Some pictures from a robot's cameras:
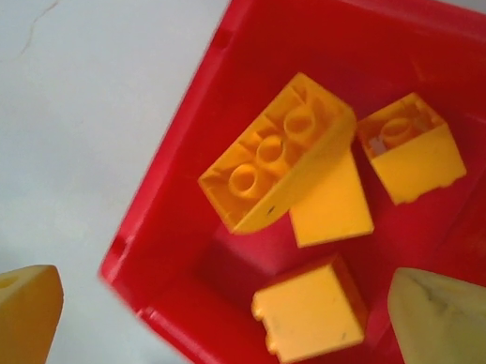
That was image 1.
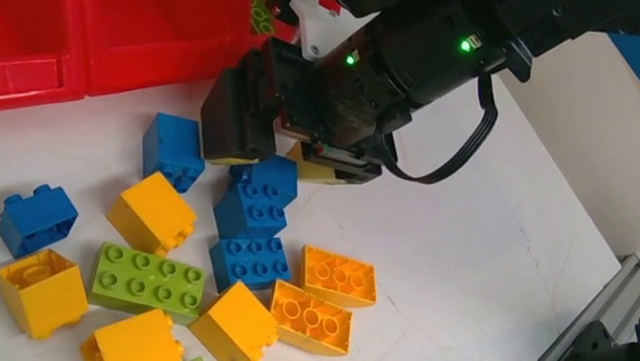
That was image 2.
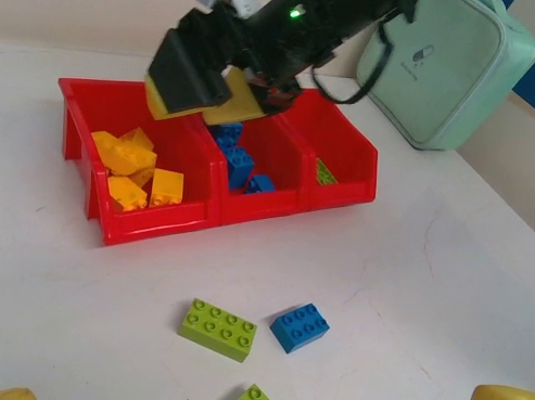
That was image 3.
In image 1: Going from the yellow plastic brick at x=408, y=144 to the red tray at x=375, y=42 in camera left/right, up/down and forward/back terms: 2.0 cm to the left, 3.6 cm up and 1.6 cm back.
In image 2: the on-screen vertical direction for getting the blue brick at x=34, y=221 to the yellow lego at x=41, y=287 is down
